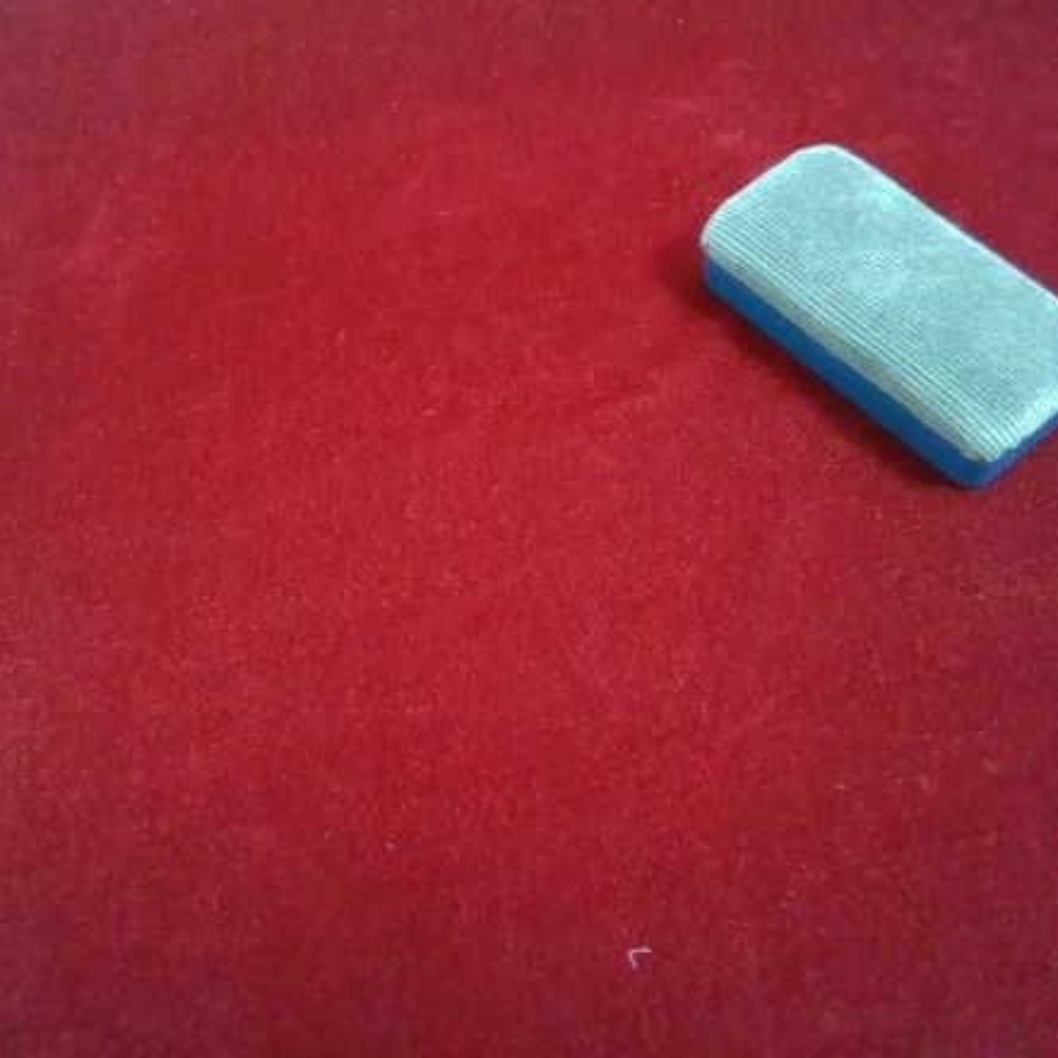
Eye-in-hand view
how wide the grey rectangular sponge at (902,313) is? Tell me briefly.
Roughly 5.6 centimeters.
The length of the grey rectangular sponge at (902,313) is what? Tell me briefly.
11.3 centimeters end to end.
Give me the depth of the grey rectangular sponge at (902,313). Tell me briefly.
Approximately 40.7 centimeters.
